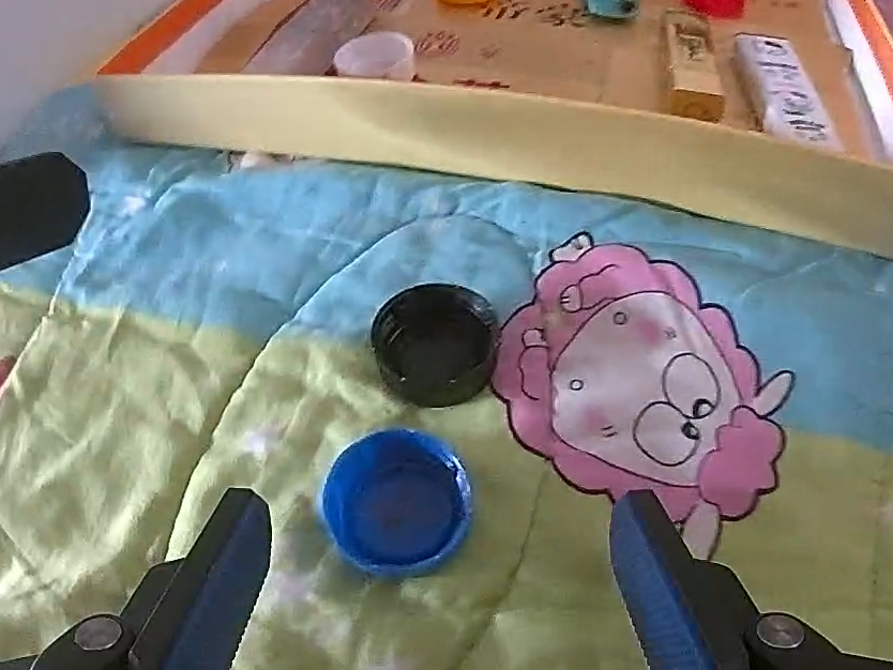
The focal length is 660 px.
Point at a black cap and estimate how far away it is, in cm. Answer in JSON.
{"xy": [436, 336], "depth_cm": 16.0}
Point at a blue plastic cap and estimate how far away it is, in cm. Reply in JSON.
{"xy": [394, 496], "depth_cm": 13.9}
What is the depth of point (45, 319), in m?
0.184
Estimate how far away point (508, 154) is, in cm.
19.3
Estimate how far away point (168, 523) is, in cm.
14.2
